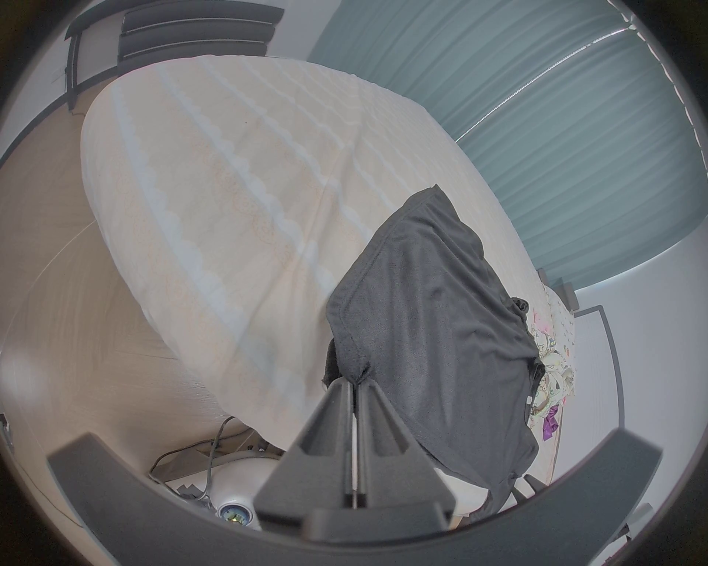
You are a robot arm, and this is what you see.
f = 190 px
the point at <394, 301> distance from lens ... 17 cm
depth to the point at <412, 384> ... 15 cm
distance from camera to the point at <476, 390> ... 21 cm
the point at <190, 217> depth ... 11 cm
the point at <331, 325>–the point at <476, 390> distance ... 22 cm
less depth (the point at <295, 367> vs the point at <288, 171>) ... the point at <295, 367>
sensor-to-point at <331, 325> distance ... 14 cm
